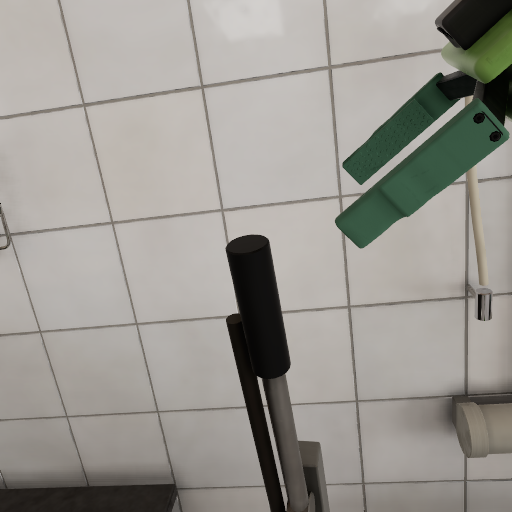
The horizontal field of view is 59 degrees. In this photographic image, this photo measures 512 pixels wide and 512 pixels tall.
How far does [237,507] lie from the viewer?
1019 millimetres

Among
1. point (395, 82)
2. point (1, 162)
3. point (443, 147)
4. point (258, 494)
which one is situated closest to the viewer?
point (443, 147)

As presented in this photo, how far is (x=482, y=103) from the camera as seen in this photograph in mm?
209

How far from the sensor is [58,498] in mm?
977

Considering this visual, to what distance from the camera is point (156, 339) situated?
35.44 inches

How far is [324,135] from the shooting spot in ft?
2.444

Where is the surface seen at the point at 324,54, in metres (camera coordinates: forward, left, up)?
(0.706, -0.107, 0.315)

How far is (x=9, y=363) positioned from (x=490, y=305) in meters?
0.938

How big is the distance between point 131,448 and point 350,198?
0.717 metres

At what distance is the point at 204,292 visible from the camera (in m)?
0.857

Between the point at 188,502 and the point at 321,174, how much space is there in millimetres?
794

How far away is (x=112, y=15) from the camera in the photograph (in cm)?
71.9

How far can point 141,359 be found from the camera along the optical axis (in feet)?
3.014

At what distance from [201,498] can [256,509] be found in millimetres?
127

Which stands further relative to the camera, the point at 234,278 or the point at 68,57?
the point at 68,57

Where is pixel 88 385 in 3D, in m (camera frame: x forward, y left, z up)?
(0.952, 0.354, -0.274)

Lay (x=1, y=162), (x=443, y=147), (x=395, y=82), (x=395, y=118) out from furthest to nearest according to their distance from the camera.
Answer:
(x=1, y=162), (x=395, y=82), (x=395, y=118), (x=443, y=147)

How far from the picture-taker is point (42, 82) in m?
0.763

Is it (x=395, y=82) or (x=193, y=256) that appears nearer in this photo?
(x=395, y=82)

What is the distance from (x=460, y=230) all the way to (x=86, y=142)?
66.5 cm

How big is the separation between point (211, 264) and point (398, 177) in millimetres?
629

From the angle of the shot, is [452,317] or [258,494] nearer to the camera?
[452,317]

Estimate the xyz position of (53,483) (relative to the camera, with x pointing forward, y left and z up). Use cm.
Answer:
(105.1, 47.2, -53.0)
